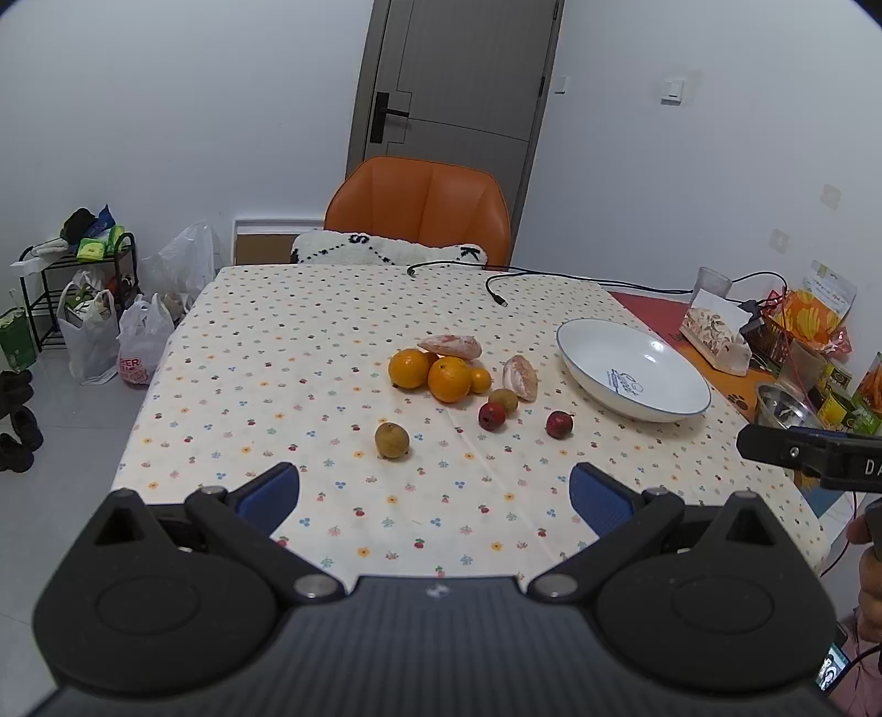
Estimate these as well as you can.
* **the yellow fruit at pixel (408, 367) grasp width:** 3.8 cm.
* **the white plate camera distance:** 49.2 cm.
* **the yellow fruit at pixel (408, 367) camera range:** 37.4 cm.
